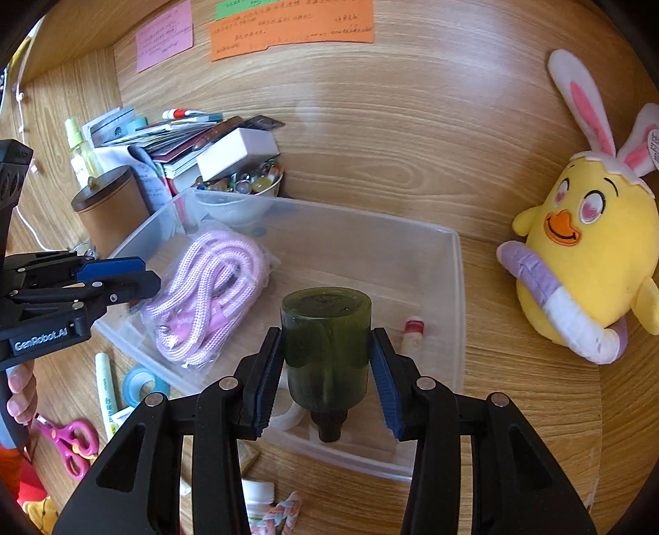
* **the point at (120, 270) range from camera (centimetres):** 14
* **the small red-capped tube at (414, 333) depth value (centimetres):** 18
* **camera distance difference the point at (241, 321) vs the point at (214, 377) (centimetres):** 4
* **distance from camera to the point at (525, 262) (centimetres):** 15
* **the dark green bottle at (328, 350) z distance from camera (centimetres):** 10
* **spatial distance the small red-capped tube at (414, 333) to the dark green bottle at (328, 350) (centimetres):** 10
